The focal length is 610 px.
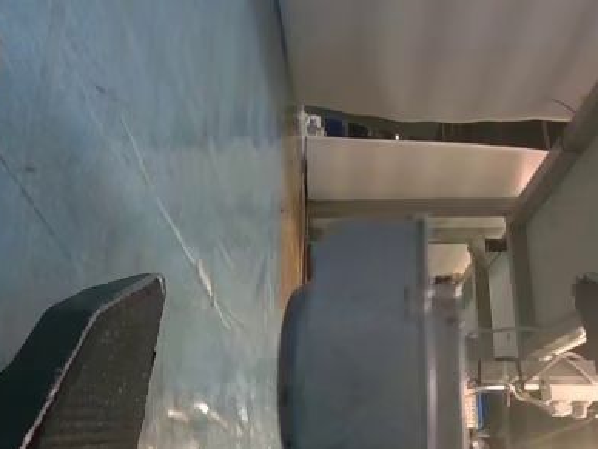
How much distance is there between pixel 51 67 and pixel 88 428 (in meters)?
0.100

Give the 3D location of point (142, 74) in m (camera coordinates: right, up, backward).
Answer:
(-0.054, 0.052, -0.214)

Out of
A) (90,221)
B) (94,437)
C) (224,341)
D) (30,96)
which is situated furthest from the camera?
(224,341)

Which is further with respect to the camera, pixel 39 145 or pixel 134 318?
pixel 39 145

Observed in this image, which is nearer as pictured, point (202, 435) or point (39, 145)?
point (39, 145)

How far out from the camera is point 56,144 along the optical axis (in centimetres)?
14.5

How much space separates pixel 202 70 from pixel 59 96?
0.573 ft

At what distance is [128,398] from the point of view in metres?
0.093

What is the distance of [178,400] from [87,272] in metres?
0.104

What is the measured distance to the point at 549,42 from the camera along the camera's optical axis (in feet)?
2.692

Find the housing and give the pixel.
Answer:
(361, 398)

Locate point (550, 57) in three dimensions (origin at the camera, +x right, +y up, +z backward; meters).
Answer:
(0.347, 0.229, -0.845)

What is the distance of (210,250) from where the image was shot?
1.069ft

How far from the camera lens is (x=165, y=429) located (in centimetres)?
22.5

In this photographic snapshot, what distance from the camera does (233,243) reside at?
399 mm

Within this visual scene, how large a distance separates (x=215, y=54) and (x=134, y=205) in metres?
0.176

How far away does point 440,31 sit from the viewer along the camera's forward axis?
2.732ft

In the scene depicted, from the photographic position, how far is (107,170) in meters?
0.177
